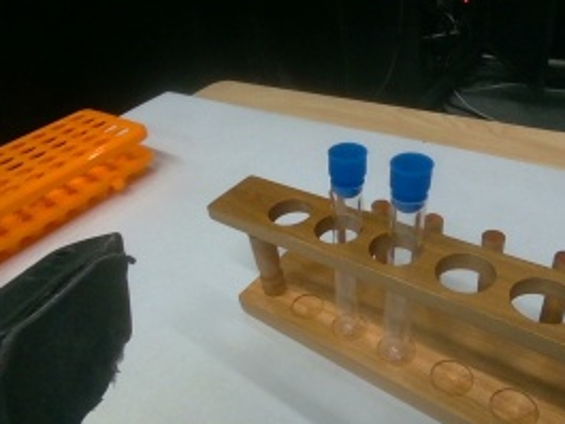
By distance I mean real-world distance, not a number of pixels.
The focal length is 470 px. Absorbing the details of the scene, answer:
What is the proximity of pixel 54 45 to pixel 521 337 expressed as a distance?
1182 millimetres

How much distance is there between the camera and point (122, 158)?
470 millimetres

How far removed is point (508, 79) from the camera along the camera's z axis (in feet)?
6.40

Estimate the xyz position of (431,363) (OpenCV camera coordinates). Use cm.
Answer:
(7.4, 7.5, 22.5)

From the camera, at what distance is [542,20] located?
143.7 centimetres

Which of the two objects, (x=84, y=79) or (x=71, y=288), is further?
(x=84, y=79)

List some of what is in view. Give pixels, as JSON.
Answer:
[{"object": "wooden rack", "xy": [453, 290]}]

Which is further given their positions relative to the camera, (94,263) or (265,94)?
(265,94)

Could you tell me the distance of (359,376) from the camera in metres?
0.24

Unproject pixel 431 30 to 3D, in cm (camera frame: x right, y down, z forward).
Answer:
(54.8, -66.2, 168.0)

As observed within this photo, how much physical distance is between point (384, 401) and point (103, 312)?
194mm

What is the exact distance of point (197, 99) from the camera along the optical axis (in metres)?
0.63

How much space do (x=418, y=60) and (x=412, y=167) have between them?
154.4 cm

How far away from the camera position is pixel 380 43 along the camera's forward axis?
1.54m

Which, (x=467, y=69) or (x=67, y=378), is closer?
(x=67, y=378)

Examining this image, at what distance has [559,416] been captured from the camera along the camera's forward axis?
191 millimetres

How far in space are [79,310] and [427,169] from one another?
0.444ft

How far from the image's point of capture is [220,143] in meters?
0.51
